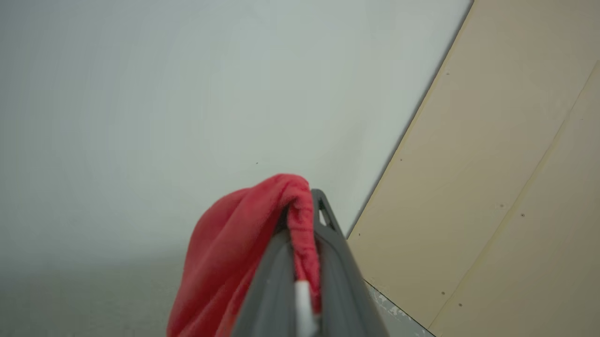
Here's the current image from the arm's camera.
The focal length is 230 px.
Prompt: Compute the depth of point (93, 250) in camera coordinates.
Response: 41.3 cm

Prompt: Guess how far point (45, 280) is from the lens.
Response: 37.0 cm

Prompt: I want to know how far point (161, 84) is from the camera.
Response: 39.2 cm

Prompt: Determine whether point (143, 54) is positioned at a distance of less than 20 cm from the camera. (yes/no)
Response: no

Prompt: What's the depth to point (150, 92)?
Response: 38.7 cm

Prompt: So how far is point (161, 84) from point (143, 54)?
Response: 5.1 cm

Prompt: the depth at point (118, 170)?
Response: 39.9 cm

